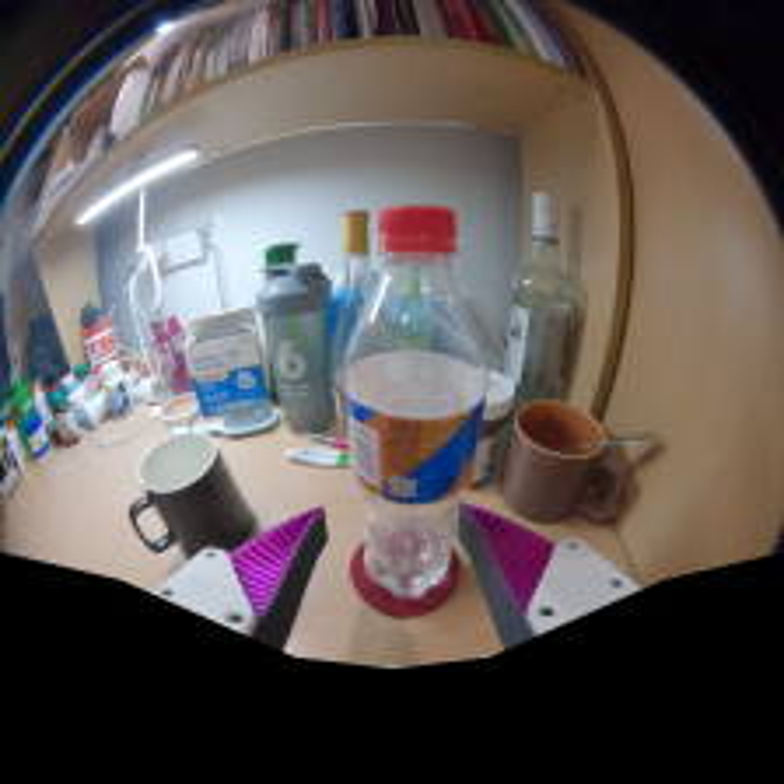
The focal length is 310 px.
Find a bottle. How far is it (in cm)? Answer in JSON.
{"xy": [414, 411], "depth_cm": 11.2}
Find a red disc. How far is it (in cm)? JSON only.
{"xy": [372, 593], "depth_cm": 20.7}
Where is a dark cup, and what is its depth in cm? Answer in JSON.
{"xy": [208, 509], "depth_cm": 21.0}
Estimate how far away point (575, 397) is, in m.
0.336
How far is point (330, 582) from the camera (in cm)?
22.0
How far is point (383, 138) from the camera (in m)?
0.460
